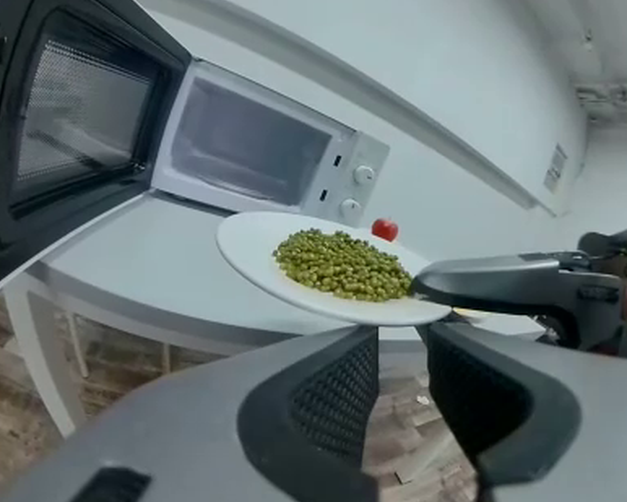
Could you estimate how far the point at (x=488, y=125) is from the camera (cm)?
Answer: 152.2 centimeters
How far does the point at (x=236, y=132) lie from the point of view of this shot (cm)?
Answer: 44.9 centimeters
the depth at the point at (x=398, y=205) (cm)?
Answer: 186.8 centimeters
